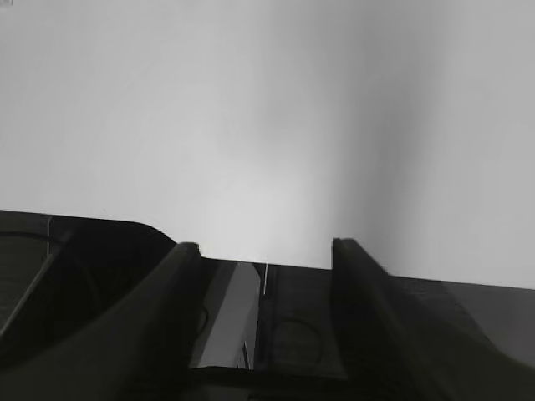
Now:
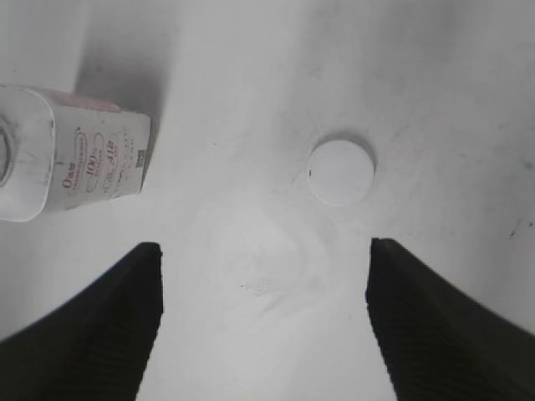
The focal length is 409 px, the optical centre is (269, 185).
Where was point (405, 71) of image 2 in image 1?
out of view
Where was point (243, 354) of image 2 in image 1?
[140, 127]
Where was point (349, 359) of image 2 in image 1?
[227, 103]
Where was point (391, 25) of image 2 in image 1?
out of view
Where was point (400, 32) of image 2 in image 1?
out of view
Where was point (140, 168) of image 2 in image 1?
out of view
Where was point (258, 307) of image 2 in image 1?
[141, 79]
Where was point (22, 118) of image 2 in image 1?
out of view
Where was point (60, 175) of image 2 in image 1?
out of view
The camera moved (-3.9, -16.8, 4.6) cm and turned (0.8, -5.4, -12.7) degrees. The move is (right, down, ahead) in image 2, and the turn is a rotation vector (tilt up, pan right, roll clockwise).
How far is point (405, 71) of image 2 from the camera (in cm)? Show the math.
In image 1: out of view, so can't triangulate
Depth: about 23.0 cm
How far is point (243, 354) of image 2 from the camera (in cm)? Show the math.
In image 1: (140, 127)
Lens distortion: small
Without the rotation = (140, 127) rotated by (-0.8, 5.4, 12.7) degrees = (196, 112)
Disparity in y = 112 - 354 = -242 px
Pixels from centre = 112 - 185 = -73 px
Depth = (focal length * move down - pixels from centre * move ahead) / disparity = (409 * (-16.8) - (-73) * 4.6) / (-242) = (-6871.2 - (-335.8)) / (-242) = -6535.4 / (-242) = 27.0 cm
